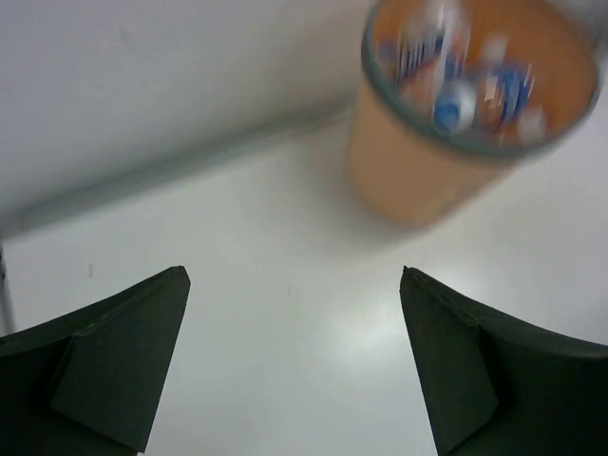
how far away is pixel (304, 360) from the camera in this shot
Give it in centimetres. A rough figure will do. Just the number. 49
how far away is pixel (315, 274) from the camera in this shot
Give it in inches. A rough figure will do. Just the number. 21
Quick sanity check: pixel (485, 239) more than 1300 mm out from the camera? Nope.
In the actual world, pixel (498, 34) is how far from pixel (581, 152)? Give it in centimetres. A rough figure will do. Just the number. 35
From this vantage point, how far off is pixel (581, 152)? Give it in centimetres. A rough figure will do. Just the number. 65
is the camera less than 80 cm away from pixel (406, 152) Yep.
